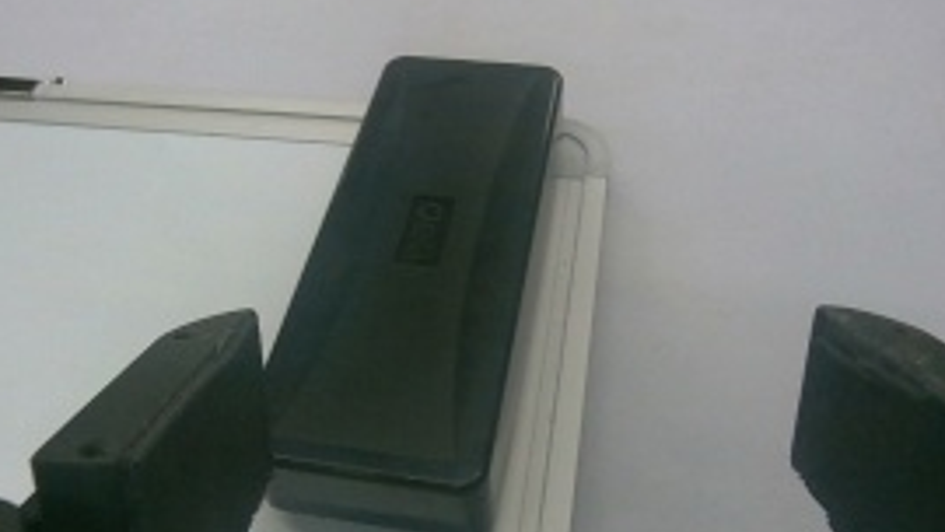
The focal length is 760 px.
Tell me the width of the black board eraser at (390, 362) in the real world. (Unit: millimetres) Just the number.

49

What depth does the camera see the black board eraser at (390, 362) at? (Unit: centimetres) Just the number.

15.7

